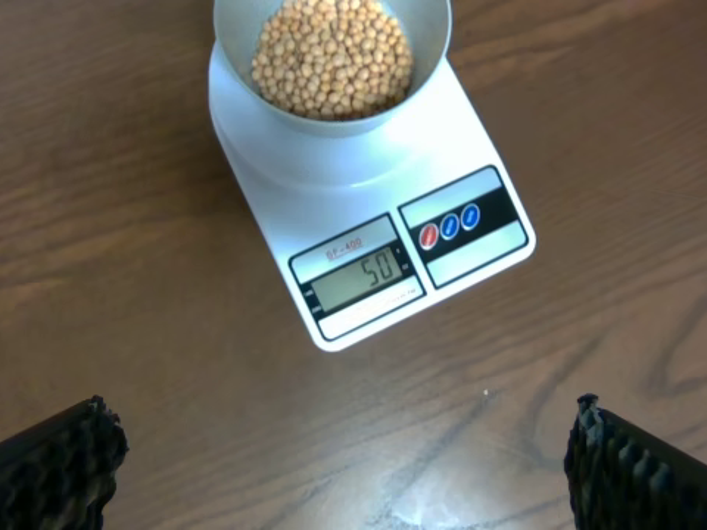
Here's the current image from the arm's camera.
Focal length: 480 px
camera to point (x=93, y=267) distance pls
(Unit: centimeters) Maybe 29.5 cm.
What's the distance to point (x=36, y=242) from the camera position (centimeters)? The camera is 29.5 cm from point (x=36, y=242).
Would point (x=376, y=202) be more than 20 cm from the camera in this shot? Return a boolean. true
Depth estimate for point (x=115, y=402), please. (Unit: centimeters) Close to 28.3 cm.
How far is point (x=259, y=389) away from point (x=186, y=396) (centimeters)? Estimated: 4.4 cm.
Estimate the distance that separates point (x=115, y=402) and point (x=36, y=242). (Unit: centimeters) Approximately 11.3 cm.
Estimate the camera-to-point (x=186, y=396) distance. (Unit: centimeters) Point (x=186, y=396) sits about 28.6 cm away.
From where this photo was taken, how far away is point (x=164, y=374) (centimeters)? Looks like 28.7 cm.
